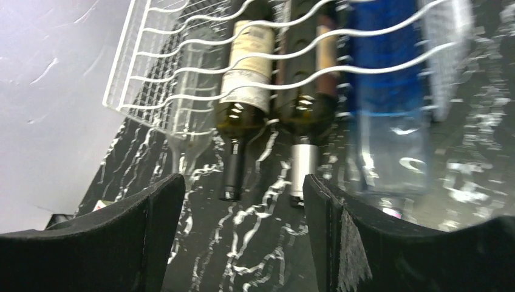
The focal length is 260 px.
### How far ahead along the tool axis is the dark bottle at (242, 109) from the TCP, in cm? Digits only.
16.7

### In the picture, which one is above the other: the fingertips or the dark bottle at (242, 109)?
the dark bottle at (242, 109)

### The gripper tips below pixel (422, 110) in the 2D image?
yes

